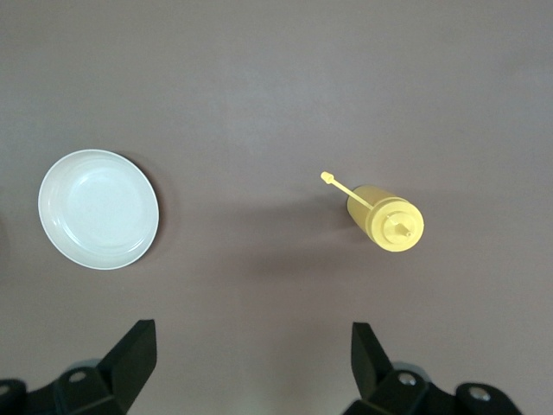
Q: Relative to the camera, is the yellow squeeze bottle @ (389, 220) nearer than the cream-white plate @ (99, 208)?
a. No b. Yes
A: b. Yes
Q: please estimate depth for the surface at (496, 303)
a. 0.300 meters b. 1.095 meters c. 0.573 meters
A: c. 0.573 meters
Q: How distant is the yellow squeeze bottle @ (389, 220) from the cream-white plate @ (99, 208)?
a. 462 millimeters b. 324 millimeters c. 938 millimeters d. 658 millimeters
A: a. 462 millimeters
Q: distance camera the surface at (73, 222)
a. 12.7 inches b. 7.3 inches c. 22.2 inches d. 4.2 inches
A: c. 22.2 inches
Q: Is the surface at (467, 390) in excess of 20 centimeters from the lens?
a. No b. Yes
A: a. No
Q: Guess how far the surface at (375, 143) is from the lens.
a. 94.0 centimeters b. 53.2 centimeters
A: b. 53.2 centimeters
